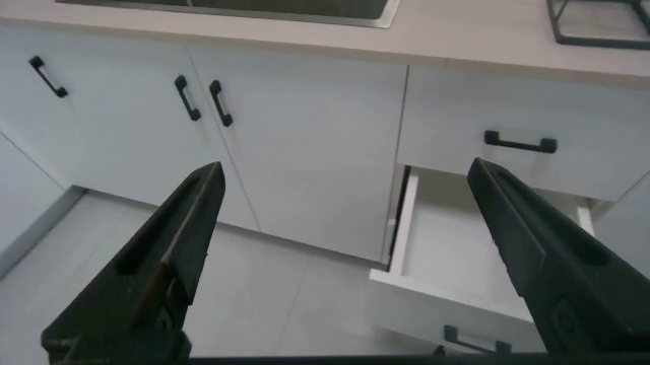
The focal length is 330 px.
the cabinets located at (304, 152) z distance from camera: 70.6cm.
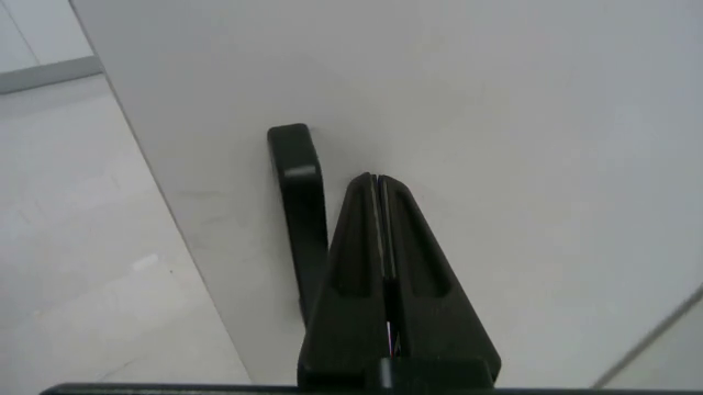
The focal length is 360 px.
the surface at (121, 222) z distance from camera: 106.0cm.
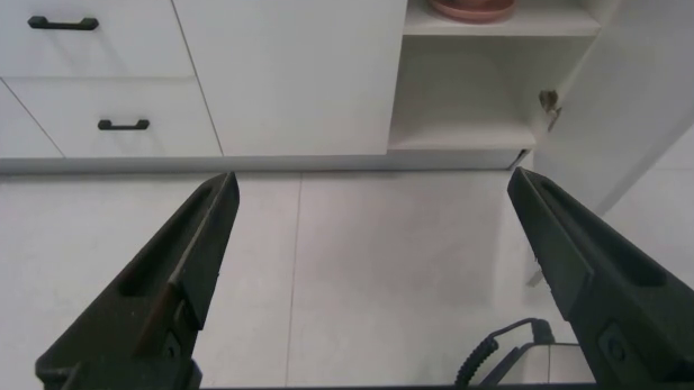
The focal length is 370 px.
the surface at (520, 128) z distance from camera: 85.6cm.
